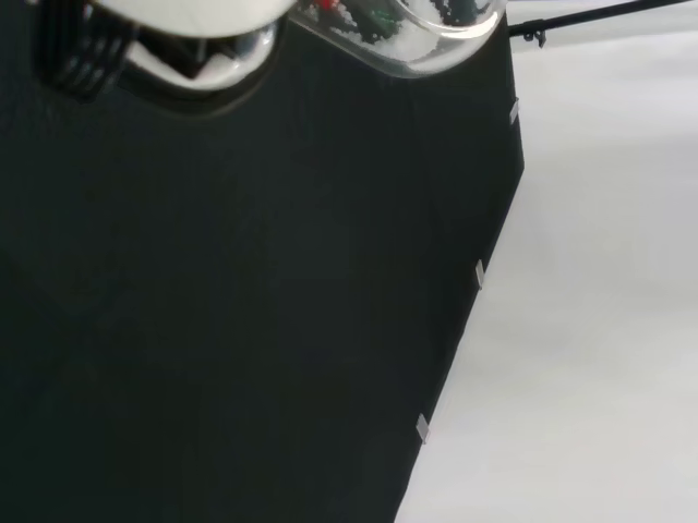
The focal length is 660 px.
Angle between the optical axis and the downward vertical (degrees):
62
